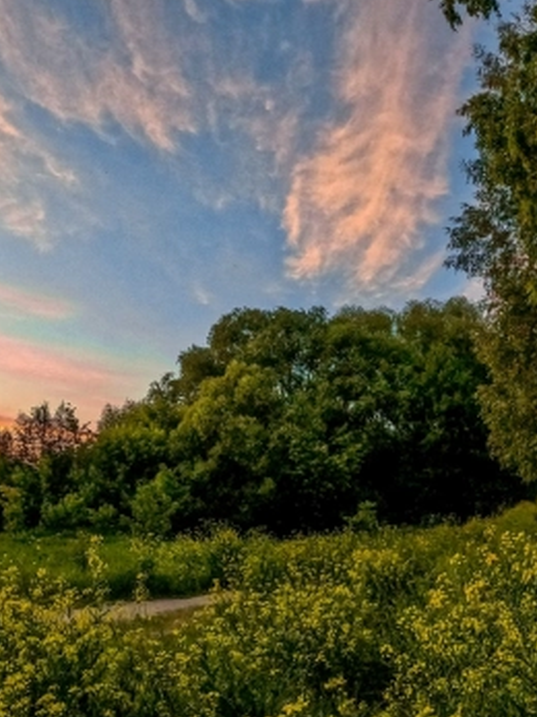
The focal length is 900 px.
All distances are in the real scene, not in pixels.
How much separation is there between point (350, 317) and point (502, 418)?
20188 millimetres

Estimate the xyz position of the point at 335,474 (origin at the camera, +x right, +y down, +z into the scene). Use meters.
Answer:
(2.52, 4.47, 34.74)

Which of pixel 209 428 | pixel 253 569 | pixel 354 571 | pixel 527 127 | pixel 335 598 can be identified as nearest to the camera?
pixel 335 598

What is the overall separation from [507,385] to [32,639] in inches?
992

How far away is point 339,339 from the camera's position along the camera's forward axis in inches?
1683

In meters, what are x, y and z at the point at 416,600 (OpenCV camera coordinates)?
(1.42, 2.36, 8.84)

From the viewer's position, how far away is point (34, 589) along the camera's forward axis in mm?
6955

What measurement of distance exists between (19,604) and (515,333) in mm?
24252

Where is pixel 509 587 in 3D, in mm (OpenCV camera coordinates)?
(1903, 1836, 7319)

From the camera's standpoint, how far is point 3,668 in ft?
16.9

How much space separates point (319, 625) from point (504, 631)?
1.62 meters

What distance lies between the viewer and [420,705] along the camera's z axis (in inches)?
187

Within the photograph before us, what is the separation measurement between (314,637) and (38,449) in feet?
80.2

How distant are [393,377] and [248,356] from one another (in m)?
6.69

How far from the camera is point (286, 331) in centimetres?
4359

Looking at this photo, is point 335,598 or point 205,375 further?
point 205,375

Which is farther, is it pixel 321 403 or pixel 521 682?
pixel 321 403

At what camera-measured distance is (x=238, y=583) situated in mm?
12168

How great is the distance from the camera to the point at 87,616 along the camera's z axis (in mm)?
5888

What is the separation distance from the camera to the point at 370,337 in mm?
43828

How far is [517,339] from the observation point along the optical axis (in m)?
28.2

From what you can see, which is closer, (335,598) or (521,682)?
(521,682)

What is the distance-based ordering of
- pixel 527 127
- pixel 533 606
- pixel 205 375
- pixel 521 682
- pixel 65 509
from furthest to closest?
pixel 205 375 → pixel 65 509 → pixel 527 127 → pixel 533 606 → pixel 521 682
